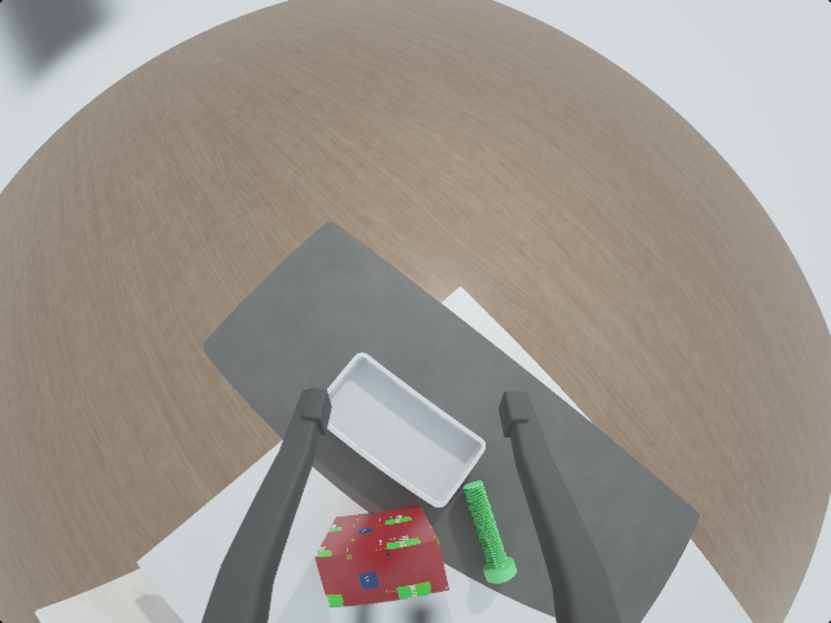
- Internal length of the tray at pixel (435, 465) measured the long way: 14 cm
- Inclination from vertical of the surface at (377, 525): 0°
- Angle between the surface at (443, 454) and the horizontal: 0°
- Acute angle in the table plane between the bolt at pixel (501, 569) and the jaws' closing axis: 72°
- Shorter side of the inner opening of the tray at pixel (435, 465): 7 cm
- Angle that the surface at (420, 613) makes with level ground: 32°
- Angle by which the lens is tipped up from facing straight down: 22°
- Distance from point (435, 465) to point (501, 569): 13 cm
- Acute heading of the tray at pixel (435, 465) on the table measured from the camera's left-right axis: 36°
